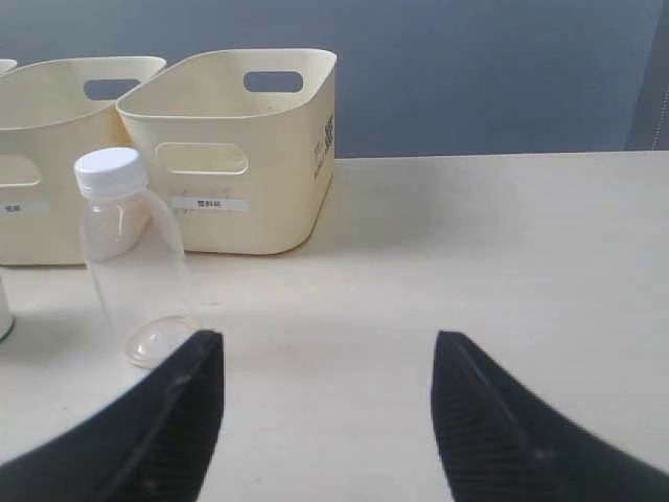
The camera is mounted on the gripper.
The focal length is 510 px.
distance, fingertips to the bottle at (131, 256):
25 centimetres
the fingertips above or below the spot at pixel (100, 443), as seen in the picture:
above
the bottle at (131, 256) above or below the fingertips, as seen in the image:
above
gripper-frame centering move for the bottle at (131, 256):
13 centimetres left, 6 centimetres down
